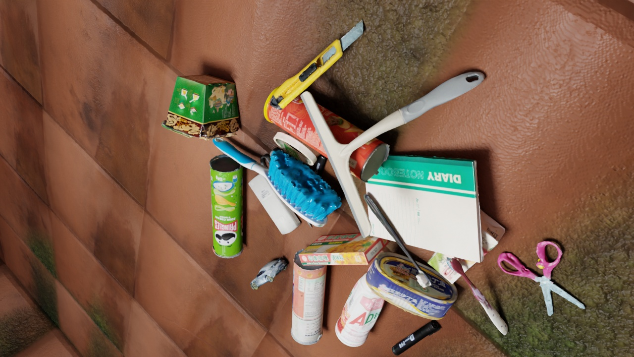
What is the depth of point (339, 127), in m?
0.702
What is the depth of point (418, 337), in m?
0.849
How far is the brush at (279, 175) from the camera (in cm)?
86.2
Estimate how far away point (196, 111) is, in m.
0.834
